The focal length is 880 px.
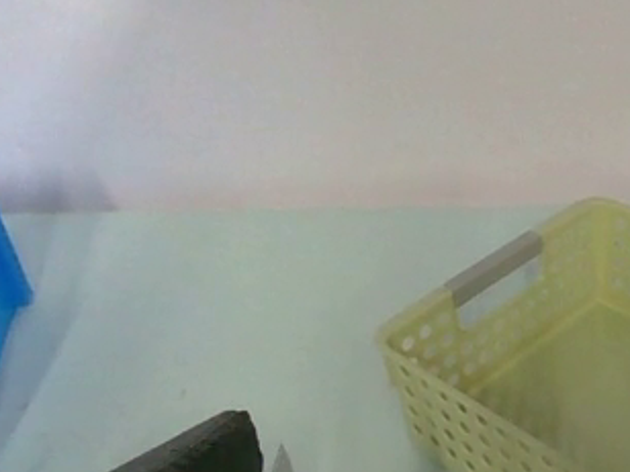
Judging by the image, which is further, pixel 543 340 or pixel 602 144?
pixel 602 144

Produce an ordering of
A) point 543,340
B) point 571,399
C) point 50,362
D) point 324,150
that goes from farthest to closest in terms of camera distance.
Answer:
point 324,150 > point 50,362 > point 543,340 > point 571,399

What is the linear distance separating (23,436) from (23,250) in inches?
8.97

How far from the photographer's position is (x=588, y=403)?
0.519m

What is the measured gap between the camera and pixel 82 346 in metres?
0.660

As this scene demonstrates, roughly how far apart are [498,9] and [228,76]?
230 mm

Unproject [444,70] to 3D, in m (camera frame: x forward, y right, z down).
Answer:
(0.727, 0.108, -0.134)

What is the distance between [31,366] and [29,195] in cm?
26.7

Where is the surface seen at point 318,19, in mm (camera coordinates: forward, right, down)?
(727, 7, -169)

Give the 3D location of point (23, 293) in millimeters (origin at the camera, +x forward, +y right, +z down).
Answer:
(711, -208, 45)

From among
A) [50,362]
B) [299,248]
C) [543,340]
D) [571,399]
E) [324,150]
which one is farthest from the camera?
[324,150]

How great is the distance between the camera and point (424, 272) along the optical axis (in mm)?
666

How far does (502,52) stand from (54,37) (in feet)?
1.181

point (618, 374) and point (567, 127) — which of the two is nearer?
point (618, 374)

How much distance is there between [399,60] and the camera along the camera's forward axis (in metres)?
0.732

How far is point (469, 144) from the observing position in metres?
0.757

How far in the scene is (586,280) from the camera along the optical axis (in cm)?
58.9

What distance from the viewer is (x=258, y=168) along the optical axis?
81.4cm

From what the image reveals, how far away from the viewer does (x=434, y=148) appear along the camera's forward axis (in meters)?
0.768

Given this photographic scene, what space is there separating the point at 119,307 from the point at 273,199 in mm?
192

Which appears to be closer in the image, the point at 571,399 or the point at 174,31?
the point at 571,399

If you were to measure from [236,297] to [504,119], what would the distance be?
266mm

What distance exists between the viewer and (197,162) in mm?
824
